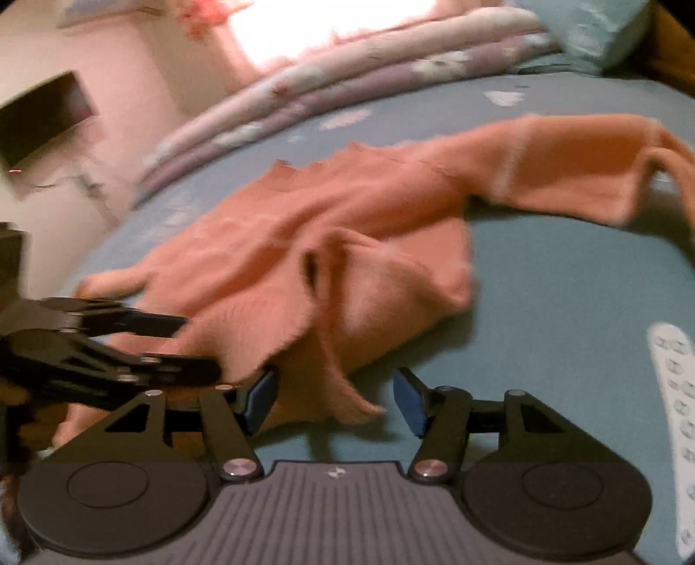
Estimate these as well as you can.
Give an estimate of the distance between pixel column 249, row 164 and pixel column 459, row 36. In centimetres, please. roughly 69.2cm
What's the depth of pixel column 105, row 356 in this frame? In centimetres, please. roughly 13.5cm
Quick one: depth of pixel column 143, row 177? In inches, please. roughly 48.8in
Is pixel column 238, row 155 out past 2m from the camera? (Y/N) N
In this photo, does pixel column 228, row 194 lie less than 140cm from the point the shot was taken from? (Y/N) Y
